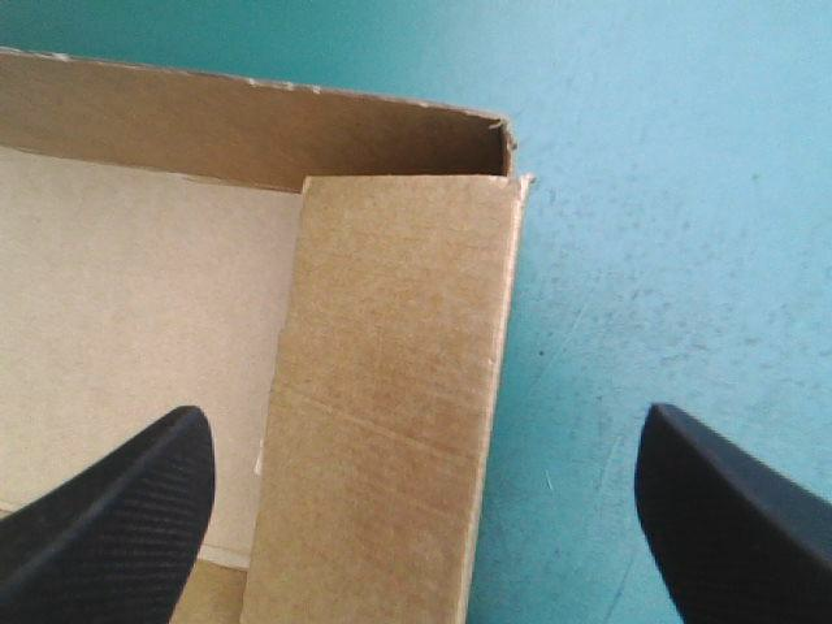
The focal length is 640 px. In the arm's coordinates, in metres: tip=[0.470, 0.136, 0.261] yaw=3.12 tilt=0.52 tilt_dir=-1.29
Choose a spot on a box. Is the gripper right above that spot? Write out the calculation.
Box: pixel (206, 228)
Going straight down, the gripper lands at: (476, 403)
Gap right in the picture ≈ -0.132 m
Gap up in the picture ≈ 0.079 m
Picture right, in the arm's axes = (cos(yaw), sin(yaw)) = (cos(3.12), sin(3.12)) = (-1.000, 0.022)
Picture up, in the arm's axes = (-sin(yaw), cos(yaw)) = (-0.022, -1.000)
Move = gap right × picture right + gap up × picture up = -0.132 × (-1.000, 0.022) + 0.079 × (-0.022, -1.000) = (0.130, -0.082) m
Target = tip + move = (0.470, 0.136) + (0.130, -0.082) = (0.600, 0.054) m
Distance to move = √(0.130² + (-0.082)²) = 0.154 m
Lined up (within 0.02 m)? 0.154 ≥ 0.02, so no
